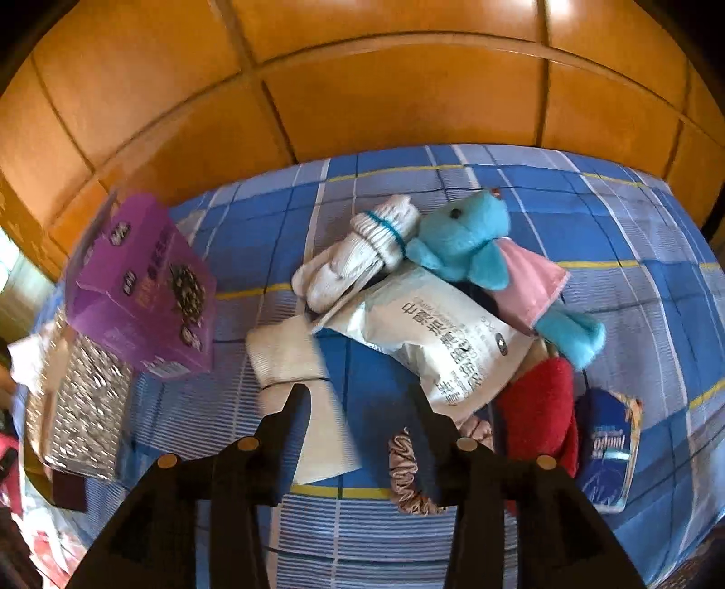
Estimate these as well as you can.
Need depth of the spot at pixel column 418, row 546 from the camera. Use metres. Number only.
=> 0.118
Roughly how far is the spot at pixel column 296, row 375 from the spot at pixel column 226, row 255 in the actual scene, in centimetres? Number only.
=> 17.4
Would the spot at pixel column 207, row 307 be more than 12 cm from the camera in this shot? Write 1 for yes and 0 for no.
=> 1
